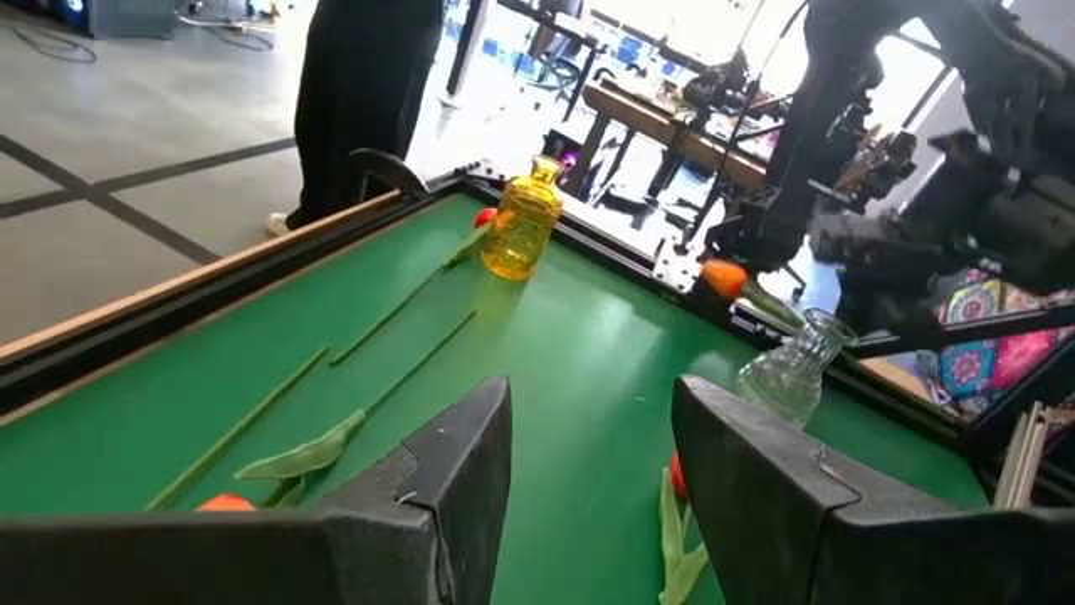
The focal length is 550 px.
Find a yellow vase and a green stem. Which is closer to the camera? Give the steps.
Yellow vase: at (521, 232), depth: about 56.7 cm
Green stem: at (225, 442), depth: about 31.2 cm
Comparison: 31.2 < 56.7
Answer: green stem
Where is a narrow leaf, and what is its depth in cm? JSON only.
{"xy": [669, 511], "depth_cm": 39.0}
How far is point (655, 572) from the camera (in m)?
0.355
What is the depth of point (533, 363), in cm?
48.5
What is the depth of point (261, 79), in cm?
301.5
